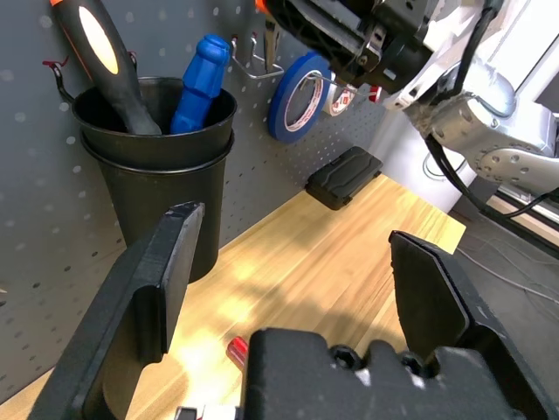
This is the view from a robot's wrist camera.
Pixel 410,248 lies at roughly 10.9 cm from the camera.
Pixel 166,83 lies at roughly 21.7 cm from the camera.
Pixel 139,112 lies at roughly 19.7 cm from the camera.
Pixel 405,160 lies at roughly 101.7 cm from the camera.
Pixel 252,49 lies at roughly 32.1 cm from the camera.
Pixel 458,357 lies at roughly 6.6 cm from the camera.
